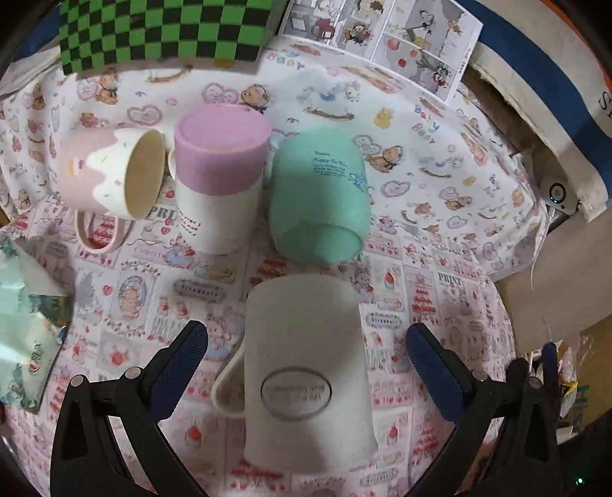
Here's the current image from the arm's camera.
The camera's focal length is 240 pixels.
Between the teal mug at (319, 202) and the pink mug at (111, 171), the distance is 159 mm.
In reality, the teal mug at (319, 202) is 76 mm wide.
